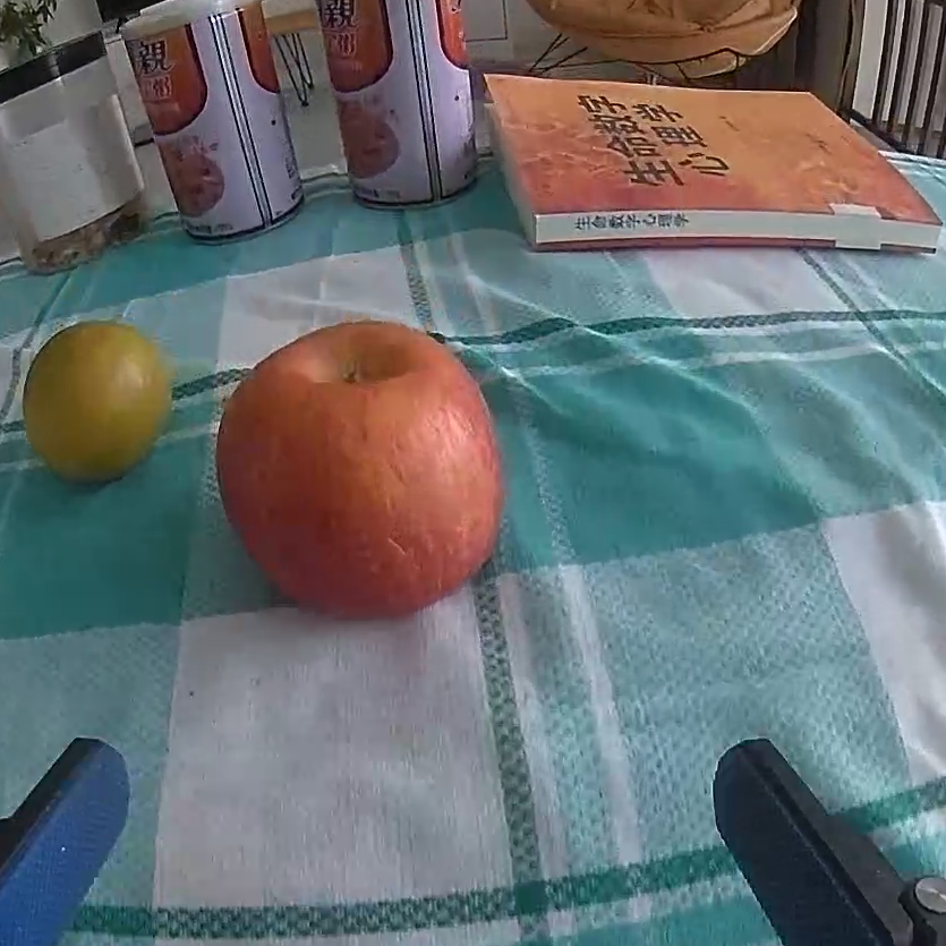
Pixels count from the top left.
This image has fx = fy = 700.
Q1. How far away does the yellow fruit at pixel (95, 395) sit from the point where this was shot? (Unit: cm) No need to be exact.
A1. In camera coordinates, the yellow fruit at pixel (95, 395) has a depth of 19 centimeters.

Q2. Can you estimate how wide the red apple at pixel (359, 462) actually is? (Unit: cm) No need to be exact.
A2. Edge to edge, the red apple at pixel (359, 462) spans 6 centimeters.

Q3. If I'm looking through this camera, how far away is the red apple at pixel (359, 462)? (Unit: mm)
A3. Relative to the camera, the red apple at pixel (359, 462) sits at a depth of 136 millimeters.

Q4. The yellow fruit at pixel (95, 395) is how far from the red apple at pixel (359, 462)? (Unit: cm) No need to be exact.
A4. The straight-line distance between the red apple at pixel (359, 462) and the yellow fruit at pixel (95, 395) is 10 centimeters.

